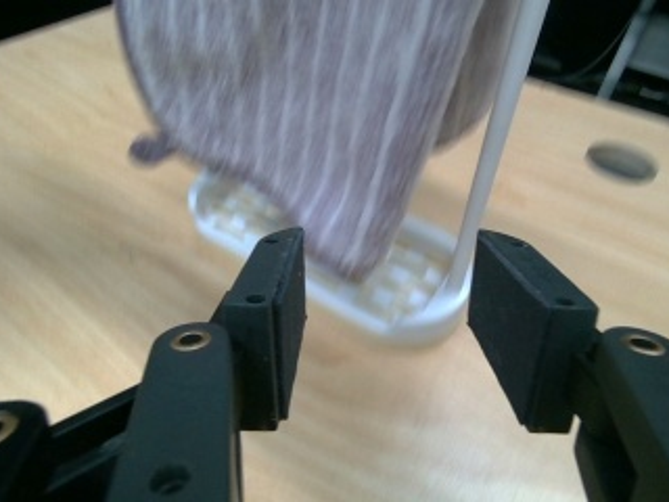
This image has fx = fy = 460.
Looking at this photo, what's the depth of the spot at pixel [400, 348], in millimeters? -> 219mm
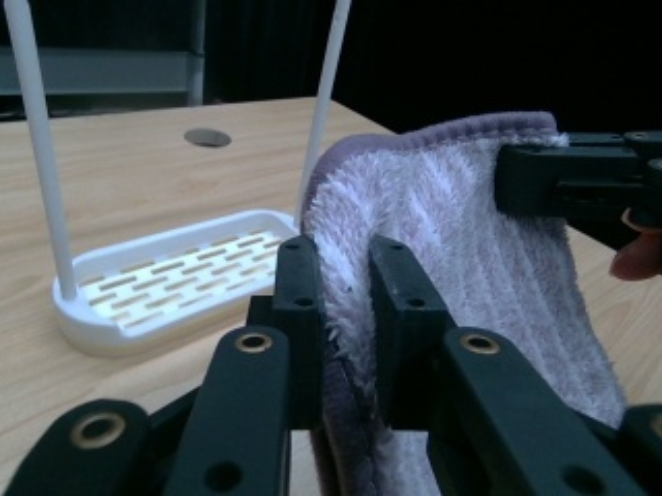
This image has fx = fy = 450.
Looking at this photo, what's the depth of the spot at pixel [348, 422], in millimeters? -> 83mm
